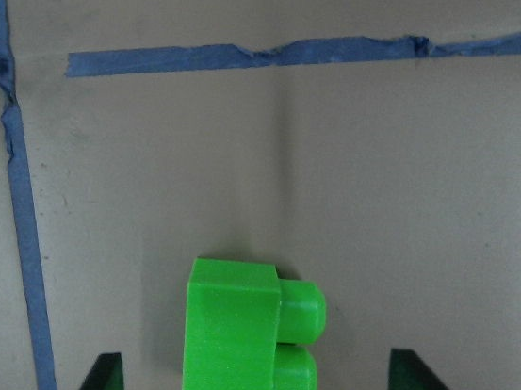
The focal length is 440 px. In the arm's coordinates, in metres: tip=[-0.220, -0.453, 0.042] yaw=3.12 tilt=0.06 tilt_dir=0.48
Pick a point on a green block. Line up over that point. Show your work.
Green block: pixel (242, 354)
Where the gripper would land: (253, 340)
Gap right in the picture ≈ -0.005 m
Gap up in the picture ≈ -0.006 m
Picture right, in the arm's axes = (cos(yaw), sin(yaw)) = (cos(3.12), sin(3.12)) = (-1.000, 0.022)
Picture up, in the arm's axes = (-sin(yaw), cos(yaw)) = (-0.022, -1.000)
Move = gap right * picture right + gap up * picture up = -0.005 * (-1.000, 0.022) + (-0.006) * (-0.022, -1.000) = (0.005, 0.006) m
New position = tip + move = (-0.220, -0.453) + (0.005, 0.006) = (-0.215, -0.447) m
Distance to move = sqrt(0.005^2 + 0.006^2) = 0.008 m
Lined up before the move (within 0.02 m)? 0.008 < 0.02, so yes
